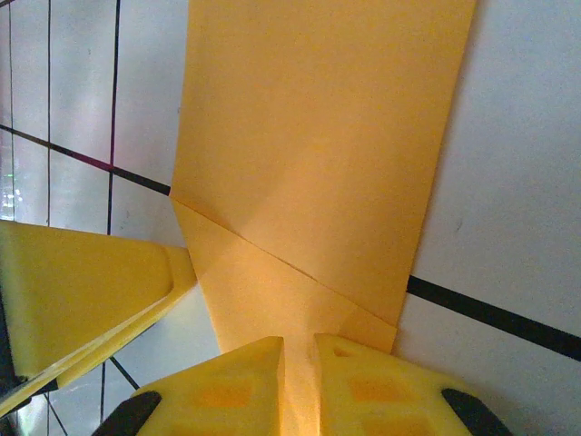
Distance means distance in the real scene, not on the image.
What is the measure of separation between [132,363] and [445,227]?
0.538 feet

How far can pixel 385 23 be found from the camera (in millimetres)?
78

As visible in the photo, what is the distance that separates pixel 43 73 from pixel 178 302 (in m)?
0.203

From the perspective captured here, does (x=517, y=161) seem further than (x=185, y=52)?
No

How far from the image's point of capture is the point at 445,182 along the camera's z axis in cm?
7.2

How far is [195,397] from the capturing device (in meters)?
0.067

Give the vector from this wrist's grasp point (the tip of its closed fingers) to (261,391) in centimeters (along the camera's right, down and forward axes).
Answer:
(-0.7, -0.4, -2.9)

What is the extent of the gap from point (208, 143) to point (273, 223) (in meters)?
0.040

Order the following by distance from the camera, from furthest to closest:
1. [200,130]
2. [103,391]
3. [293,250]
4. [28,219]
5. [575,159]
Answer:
1. [28,219]
2. [103,391]
3. [200,130]
4. [293,250]
5. [575,159]

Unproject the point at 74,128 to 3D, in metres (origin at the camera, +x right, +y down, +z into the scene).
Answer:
(-0.124, -0.054, 0.205)

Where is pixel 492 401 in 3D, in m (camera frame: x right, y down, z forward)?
(0.039, 0.035, 0.069)

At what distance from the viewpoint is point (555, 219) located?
60mm

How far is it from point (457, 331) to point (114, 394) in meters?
0.189

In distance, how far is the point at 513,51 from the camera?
0.063 metres

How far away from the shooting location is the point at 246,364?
74mm

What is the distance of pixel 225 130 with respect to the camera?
11.5cm

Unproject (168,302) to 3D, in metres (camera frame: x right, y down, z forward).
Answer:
(-0.043, 0.028, 0.125)

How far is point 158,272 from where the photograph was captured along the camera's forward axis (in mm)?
101

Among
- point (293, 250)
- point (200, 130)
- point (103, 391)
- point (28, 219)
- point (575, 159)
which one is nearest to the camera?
point (575, 159)

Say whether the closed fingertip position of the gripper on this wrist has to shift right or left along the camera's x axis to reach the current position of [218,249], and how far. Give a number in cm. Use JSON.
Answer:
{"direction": "left", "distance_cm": 2.7}

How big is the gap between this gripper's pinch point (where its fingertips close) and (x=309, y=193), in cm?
4.2

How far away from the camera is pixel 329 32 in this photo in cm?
8.7

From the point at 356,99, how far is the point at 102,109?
0.147 metres

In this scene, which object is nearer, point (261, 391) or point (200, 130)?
point (261, 391)

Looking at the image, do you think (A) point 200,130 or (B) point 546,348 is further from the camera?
(A) point 200,130

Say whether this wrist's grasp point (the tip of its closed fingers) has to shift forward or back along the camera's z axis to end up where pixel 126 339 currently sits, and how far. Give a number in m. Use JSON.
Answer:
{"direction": "forward", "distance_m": 0.038}

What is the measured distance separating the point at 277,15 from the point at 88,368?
0.133m
